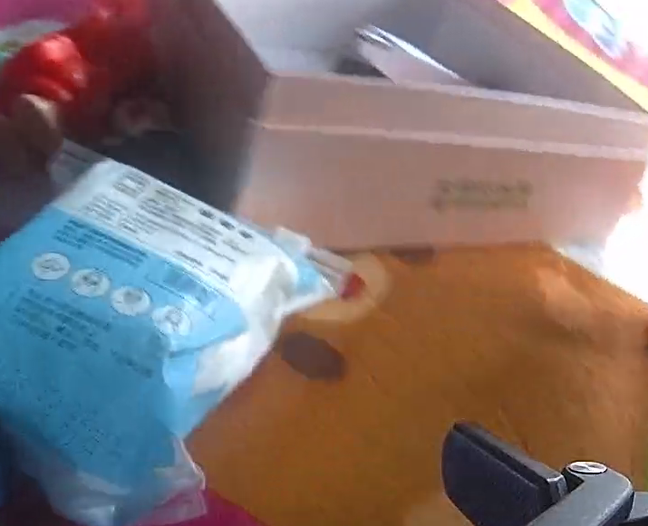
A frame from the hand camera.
**Question:** Tell me the distance from the camera to the box at [405, 137]. Give it in mm.
**Answer:** 220

**Question:** 200 millimetres — is the blue tissue pack at [97, 300] closer than that to the camera? Reply YES or NO.
**Answer:** YES

**Question:** Can you measure the spot at pixel [516, 172] to the box at [405, 137] (mm)?
**Answer:** 58

**Question:** What's the depth to the spot at pixel [152, 351] (mm)?
**Answer:** 143

